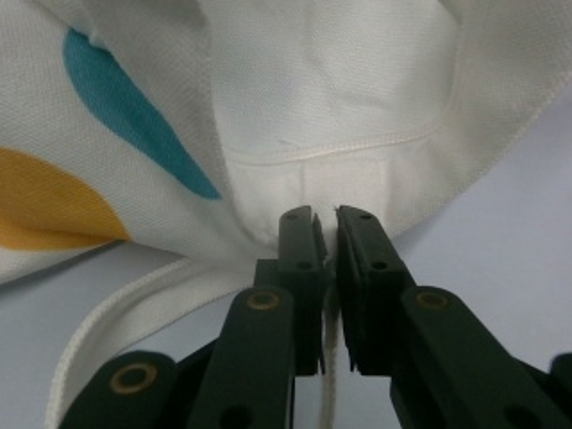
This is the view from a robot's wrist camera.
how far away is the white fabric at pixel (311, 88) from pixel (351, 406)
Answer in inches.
Approx. 4.4 in.
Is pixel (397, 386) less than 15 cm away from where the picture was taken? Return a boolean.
True
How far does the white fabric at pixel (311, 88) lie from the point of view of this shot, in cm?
Approx. 13.6 cm.
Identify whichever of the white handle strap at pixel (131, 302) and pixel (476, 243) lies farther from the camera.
Pixel (476, 243).
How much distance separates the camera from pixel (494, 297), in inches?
Approx. 6.3 in.
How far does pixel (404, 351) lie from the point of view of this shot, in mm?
Approx. 68 mm.
